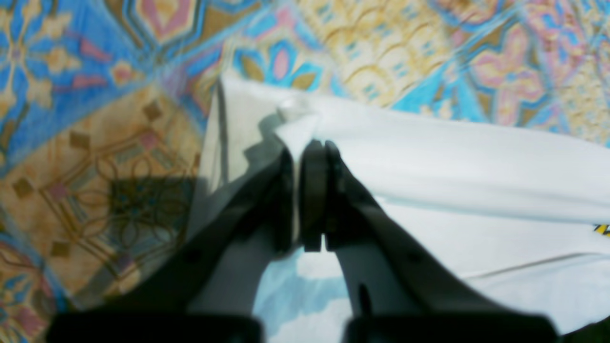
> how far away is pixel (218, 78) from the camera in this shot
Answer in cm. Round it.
Maybe 14cm.
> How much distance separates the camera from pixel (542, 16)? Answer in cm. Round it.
Estimated at 21cm.
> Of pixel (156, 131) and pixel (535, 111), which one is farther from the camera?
The farther one is pixel (535, 111).
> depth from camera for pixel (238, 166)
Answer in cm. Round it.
14cm, roughly.
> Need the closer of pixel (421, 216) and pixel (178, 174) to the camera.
Pixel (178, 174), it seems.
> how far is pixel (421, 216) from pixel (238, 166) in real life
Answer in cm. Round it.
It's about 12cm.
